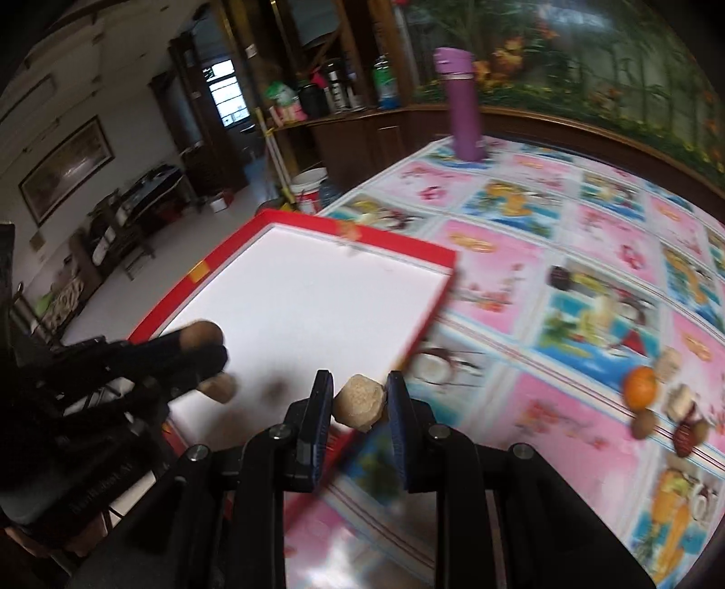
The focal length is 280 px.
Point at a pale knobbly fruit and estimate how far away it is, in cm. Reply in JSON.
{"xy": [358, 403], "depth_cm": 11.2}
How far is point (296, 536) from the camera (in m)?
0.124
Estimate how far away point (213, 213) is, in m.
2.853
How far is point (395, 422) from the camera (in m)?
0.090
